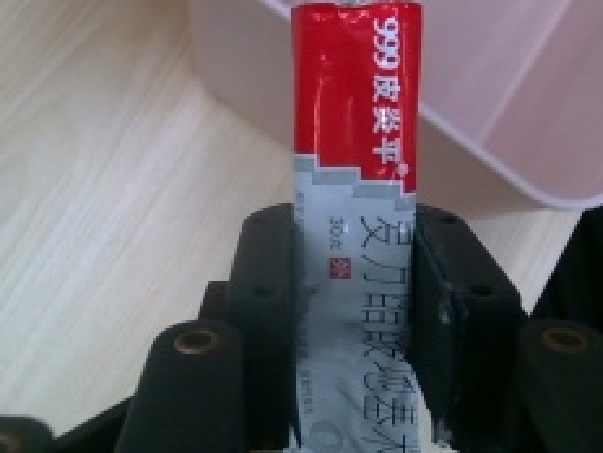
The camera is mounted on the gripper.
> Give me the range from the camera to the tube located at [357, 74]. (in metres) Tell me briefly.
The distance between the lens and the tube located at [357, 74] is 0.093 m.
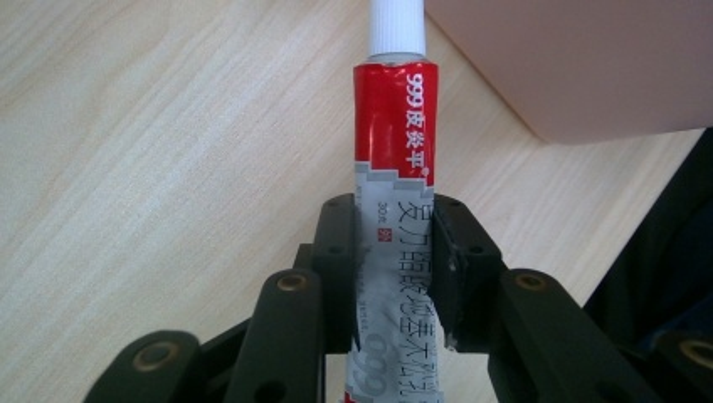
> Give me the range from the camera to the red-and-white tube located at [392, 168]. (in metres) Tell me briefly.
The distance between the lens and the red-and-white tube located at [392, 168] is 0.095 m.
